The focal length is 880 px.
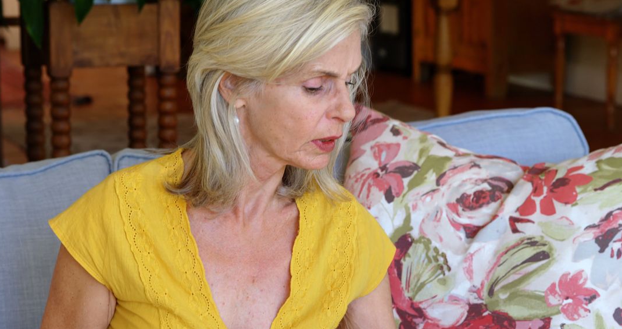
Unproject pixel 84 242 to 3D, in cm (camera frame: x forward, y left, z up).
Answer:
(126, 32, -11)

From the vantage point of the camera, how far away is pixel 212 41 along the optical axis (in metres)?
1.24

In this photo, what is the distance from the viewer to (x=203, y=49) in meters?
1.25

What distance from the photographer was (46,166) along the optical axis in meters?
1.61

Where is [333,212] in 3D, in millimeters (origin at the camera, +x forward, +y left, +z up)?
(1447, -37, -78)

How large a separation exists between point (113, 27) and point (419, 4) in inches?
172

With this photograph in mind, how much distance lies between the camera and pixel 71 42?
99.9 inches

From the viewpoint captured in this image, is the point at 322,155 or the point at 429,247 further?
the point at 429,247

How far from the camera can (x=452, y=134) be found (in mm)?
1836

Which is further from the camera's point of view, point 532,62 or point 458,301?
point 532,62

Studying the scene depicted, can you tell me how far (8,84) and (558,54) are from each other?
4065 mm

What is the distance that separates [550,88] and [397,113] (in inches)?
54.8

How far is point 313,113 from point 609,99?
162 inches

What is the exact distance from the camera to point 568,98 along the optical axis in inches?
232

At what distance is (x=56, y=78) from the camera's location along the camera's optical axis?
263cm

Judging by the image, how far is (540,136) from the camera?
1843 mm

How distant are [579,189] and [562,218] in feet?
0.19

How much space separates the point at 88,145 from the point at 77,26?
2279mm

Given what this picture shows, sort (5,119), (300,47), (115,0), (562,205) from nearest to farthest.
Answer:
(300,47)
(562,205)
(115,0)
(5,119)

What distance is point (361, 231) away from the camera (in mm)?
1448

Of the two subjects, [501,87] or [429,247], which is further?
[501,87]

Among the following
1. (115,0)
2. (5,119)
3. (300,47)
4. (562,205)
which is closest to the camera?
(300,47)

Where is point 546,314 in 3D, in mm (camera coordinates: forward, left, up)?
(1382, -369, -234)
